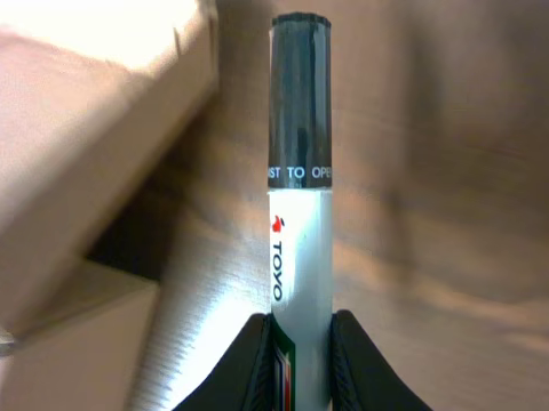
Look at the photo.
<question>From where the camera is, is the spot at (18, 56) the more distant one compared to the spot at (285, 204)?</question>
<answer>yep</answer>
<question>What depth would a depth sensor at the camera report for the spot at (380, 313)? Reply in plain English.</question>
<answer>Maybe 18.6 centimeters.</answer>
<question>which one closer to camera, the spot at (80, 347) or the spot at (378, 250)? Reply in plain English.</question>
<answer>Pretty sure it's the spot at (80, 347).</answer>
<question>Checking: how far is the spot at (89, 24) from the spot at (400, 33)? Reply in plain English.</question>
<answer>Approximately 15.3 centimeters.</answer>
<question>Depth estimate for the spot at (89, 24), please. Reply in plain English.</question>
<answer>Roughly 18.2 centimeters from the viewpoint.</answer>
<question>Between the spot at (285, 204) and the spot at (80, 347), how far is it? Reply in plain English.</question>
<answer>It comes to 11.4 centimeters.</answer>
